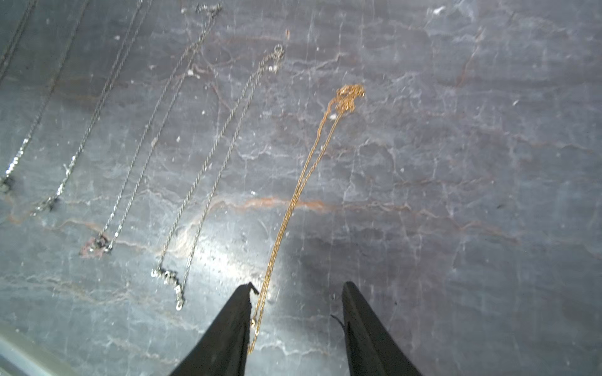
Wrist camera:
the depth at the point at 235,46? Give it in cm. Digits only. 15.7
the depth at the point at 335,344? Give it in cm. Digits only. 13.0
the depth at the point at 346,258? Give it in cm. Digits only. 13.4
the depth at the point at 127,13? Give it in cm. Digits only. 17.1
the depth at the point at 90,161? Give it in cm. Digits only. 16.3
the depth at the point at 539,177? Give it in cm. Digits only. 12.5
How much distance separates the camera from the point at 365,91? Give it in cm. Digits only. 14.2
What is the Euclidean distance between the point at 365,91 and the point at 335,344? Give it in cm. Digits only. 15.3
